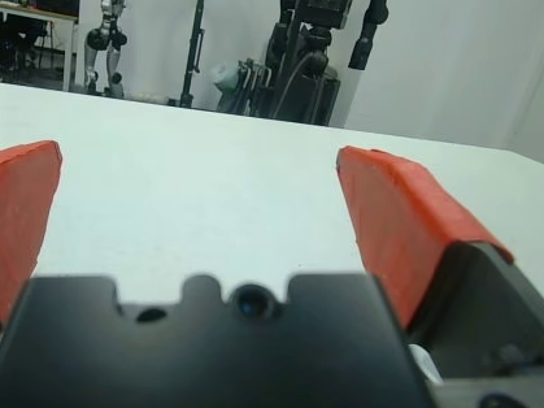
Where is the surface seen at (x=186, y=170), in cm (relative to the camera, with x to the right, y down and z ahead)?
(-8.6, -3.4, 38.7)

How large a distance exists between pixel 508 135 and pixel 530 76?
1.270 feet

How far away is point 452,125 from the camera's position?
9.153 ft

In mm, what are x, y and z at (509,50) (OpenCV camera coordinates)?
(1448, -954, 2654)

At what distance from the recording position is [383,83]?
8.585 feet

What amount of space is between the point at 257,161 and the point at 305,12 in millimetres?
1668

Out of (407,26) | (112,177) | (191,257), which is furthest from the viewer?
(407,26)

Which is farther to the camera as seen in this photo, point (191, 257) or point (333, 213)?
point (333, 213)

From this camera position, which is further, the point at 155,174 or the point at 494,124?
the point at 494,124

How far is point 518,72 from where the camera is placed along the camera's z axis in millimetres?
2712

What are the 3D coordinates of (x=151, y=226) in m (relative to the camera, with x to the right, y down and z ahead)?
(-0.084, 0.016, 0.265)

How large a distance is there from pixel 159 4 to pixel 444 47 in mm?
1930

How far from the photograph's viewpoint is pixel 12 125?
0.379 meters

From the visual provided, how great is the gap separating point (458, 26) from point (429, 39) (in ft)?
0.605

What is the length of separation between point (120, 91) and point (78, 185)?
2749 mm

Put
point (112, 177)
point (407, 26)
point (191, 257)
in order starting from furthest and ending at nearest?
point (407, 26), point (112, 177), point (191, 257)

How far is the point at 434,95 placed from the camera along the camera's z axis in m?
2.693

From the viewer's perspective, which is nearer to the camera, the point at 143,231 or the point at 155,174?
the point at 143,231

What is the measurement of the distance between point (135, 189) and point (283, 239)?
12.8cm

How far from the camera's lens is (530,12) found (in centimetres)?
258.4

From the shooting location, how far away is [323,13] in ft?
6.128

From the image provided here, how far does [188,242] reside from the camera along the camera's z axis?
0.262 meters

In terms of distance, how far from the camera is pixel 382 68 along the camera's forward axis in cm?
258.1
